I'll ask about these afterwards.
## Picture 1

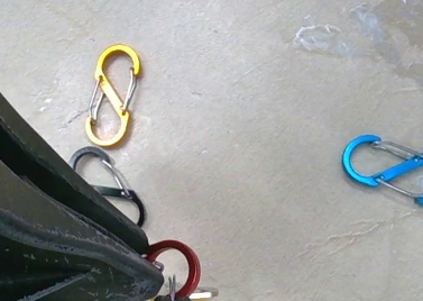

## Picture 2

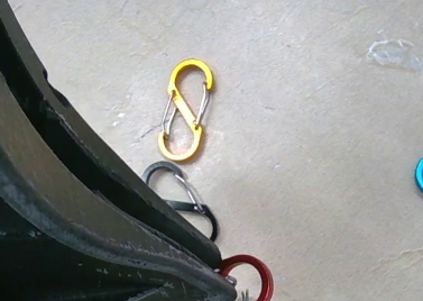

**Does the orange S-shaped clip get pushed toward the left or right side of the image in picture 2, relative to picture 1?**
right

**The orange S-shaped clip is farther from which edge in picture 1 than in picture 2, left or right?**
right

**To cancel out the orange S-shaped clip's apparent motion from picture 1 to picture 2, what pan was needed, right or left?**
right

